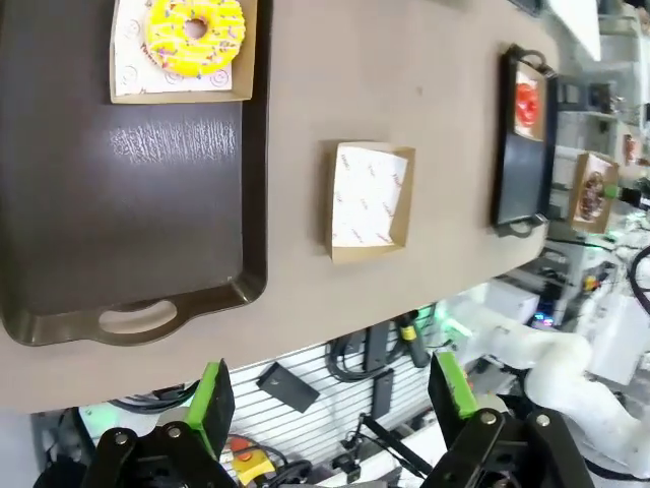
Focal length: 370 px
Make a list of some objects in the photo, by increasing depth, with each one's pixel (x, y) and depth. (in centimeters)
- yellow frosted donut: [186, 38], 26.5 cm
- cardboard box: [243, 65], 31.3 cm
- brown serving tray: [125, 225], 31.7 cm
- cardboard box: [366, 196], 48.1 cm
- cardboard box: [590, 210], 54.6 cm
- red frosted donut: [527, 105], 60.1 cm
- cardboard box: [526, 74], 61.2 cm
- black serving tray: [523, 179], 71.9 cm

